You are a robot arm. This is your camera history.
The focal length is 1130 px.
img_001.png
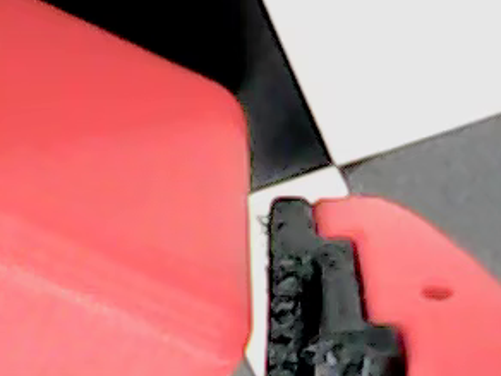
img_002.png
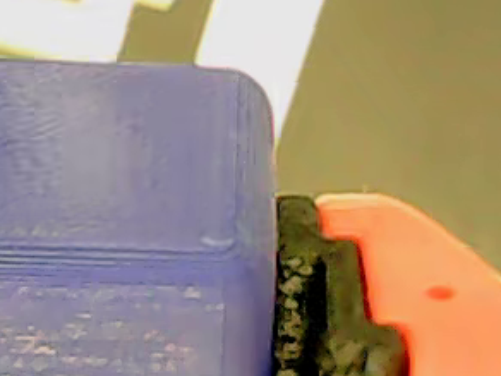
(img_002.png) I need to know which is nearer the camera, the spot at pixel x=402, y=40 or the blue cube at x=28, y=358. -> blue cube at x=28, y=358
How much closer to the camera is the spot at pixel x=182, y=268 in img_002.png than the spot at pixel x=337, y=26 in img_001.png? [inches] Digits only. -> 1.2
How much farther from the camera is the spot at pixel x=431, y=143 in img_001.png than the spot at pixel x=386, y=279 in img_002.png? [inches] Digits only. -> 1.0
